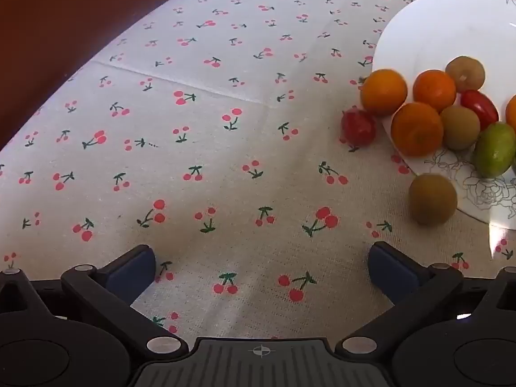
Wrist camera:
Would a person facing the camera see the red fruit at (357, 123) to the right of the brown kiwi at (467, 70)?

yes

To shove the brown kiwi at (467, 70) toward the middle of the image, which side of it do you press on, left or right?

right

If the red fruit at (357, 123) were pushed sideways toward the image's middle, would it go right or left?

left

